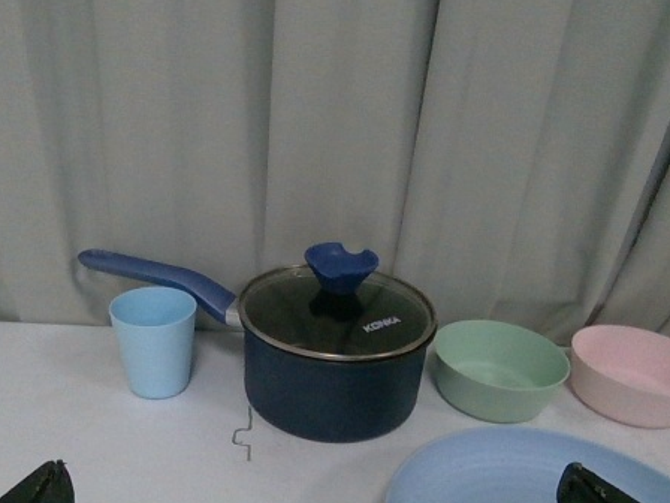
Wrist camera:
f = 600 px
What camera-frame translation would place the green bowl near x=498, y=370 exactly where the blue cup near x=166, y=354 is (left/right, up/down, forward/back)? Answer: 320 millimetres left, then 18 millimetres up, then 72 millimetres back
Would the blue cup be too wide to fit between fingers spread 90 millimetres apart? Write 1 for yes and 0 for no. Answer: 0
